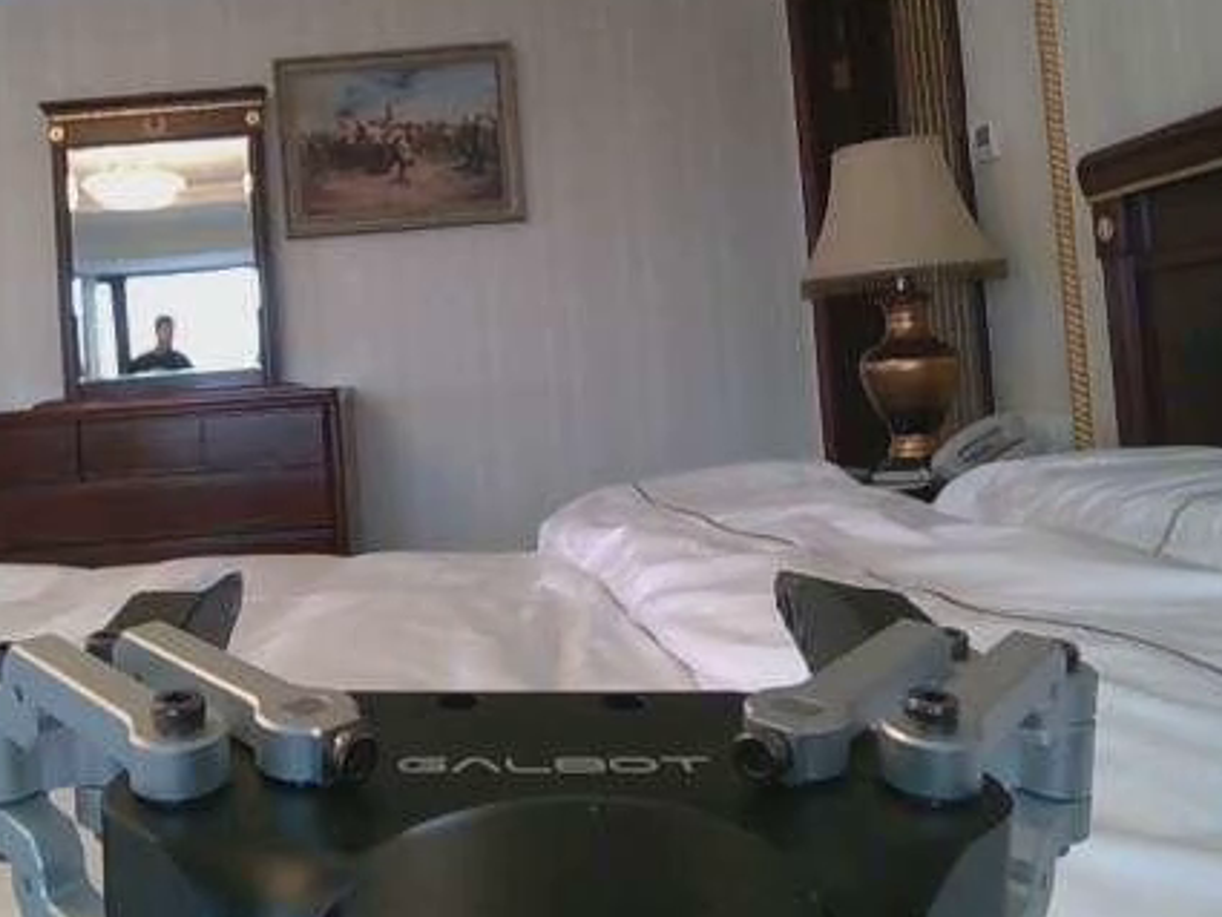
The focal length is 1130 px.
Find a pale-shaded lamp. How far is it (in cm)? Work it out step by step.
Pixel: (895, 225)
Edges: (846, 146), (956, 393)
Apparent size = √((956 − 846)² + (393 − 146)²) = 270 px
Real size ≈ 58.6 cm
Distance from the camera = focal length × real size ÷ apparent size = 1130 × 58.6 ÷ 270 = 245.3 cm
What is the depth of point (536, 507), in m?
3.714
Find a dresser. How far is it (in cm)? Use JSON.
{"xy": [188, 472], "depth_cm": 324.0}
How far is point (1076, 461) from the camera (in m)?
1.633
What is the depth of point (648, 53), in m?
3.785
